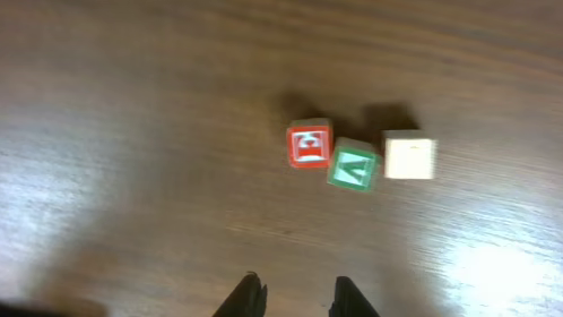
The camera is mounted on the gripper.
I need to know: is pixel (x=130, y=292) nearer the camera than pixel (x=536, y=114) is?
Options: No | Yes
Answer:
No
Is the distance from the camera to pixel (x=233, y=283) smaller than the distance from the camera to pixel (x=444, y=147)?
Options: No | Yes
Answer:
No
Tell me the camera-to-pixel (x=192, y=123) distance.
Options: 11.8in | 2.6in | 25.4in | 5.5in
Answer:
11.8in
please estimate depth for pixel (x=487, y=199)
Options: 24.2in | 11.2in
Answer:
11.2in
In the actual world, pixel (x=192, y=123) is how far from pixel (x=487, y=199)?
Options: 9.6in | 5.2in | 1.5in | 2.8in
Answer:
9.6in
